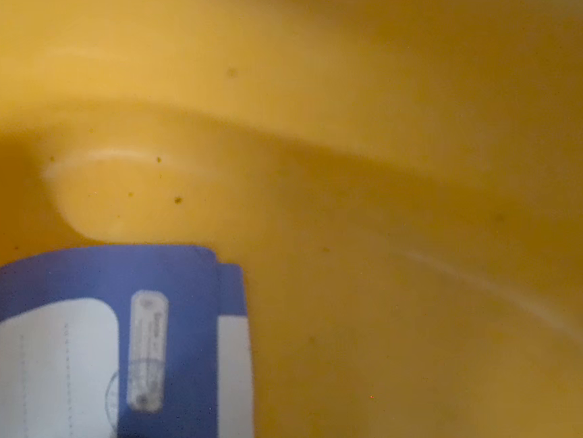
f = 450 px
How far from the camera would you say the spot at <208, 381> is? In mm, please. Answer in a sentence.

The camera is separated from the spot at <208, 381> by 88 mm.

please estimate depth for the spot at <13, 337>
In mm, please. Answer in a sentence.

From where the picture was taken, the spot at <13, 337> is about 80 mm away.

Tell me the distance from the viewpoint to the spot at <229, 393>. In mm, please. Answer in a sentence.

As far as I can tell, the spot at <229, 393> is 89 mm from the camera.

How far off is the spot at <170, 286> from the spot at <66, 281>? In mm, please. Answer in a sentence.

The actual distance between the spot at <66, 281> and the spot at <170, 286> is close to 21 mm.

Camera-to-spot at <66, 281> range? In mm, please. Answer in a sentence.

From the viewpoint of this photo, the spot at <66, 281> is 81 mm away.

